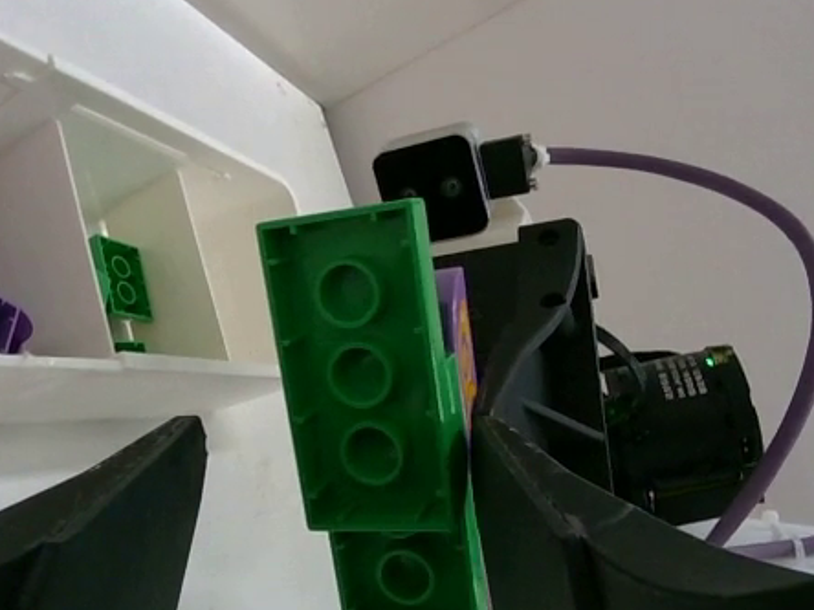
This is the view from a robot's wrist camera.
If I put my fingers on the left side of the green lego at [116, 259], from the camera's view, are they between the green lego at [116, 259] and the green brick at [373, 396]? No
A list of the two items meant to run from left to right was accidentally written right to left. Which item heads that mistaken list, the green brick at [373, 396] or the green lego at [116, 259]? The green brick
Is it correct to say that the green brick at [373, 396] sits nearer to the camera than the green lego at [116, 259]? Yes
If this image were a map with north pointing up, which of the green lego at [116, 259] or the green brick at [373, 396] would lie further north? The green lego
